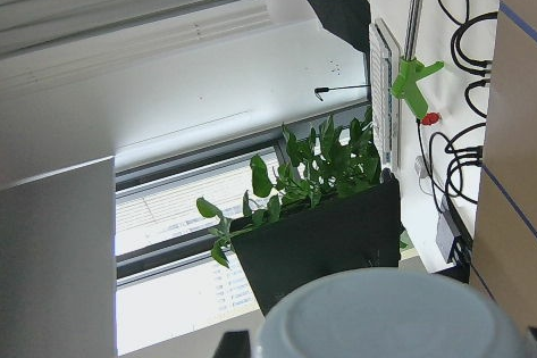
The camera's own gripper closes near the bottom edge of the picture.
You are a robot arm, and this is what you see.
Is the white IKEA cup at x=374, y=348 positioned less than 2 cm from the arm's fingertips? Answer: no
